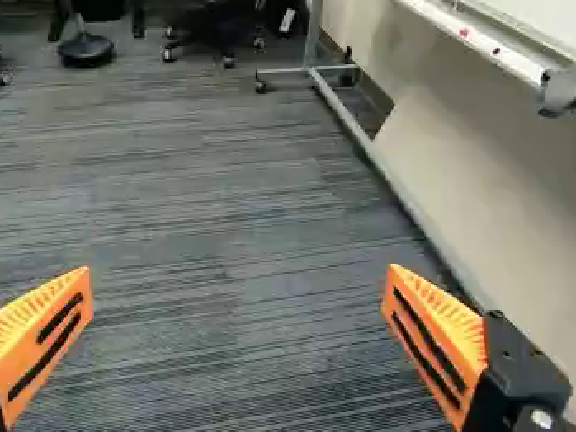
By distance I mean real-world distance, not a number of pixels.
Input: The point at (111, 27) and the point at (482, 208): distance? A rough figure will do.
Output: Around 2.6 m.
Input: The point at (550, 396) and the point at (457, 88): distance? A rough figure will do.
Output: Around 1.3 m.
Input: The point at (509, 429) and the point at (241, 101): distance? A rough figure will do.
Output: Around 2.0 m.
Input: Find the depth of the point at (111, 27). A rough figure will do.
Output: Around 2.5 m.
Input: Does the camera see the point at (466, 282) from a shorter distance than the point at (550, 396)?
Output: No.
Input: distance camera the point at (241, 101)
A rough figure will do.
Output: Around 2.0 m.
Input: Find the depth of the point at (482, 208). A rough figure will do.
Output: Around 1.2 m.
Input: Which object, the point at (457, 88) or the point at (509, 429), has more distance to the camera?
Output: The point at (457, 88).
